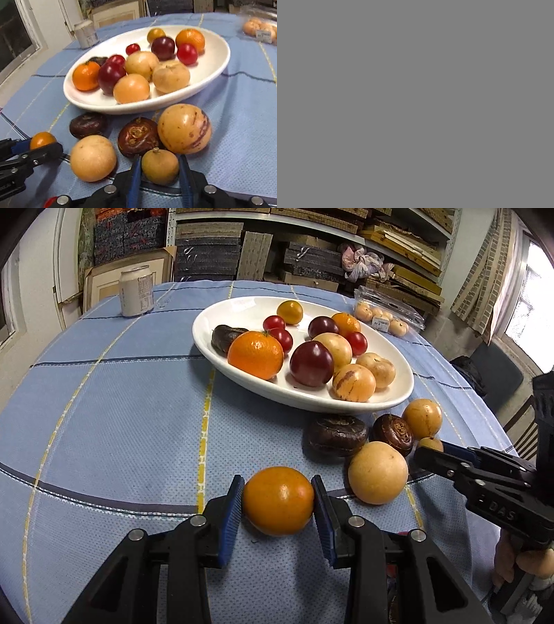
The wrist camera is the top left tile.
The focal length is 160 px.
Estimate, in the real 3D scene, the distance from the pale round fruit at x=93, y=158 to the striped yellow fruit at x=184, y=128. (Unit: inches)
~3.1 inches
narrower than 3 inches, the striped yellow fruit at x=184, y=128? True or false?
True
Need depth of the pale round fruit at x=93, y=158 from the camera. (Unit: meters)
~0.121 meters
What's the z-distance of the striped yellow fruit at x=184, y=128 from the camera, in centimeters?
~11.2 centimeters
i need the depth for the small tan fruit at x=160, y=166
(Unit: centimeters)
~11.0 centimeters
